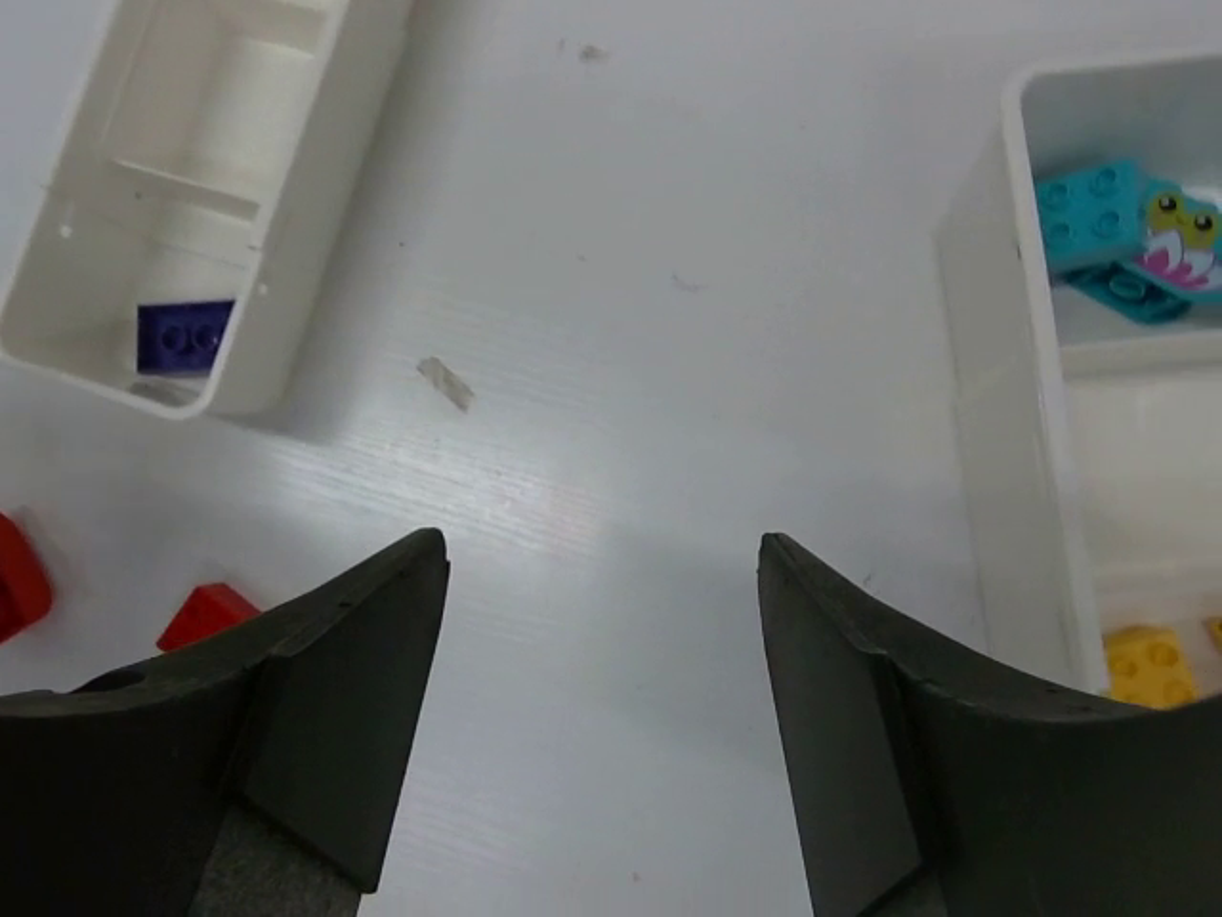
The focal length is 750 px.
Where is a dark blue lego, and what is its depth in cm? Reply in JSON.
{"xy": [186, 337], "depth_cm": 33.1}
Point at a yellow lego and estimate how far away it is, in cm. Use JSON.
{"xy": [1146, 665], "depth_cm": 28.8}
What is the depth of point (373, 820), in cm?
10.9
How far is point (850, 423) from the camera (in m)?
0.33
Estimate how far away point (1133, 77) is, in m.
0.24
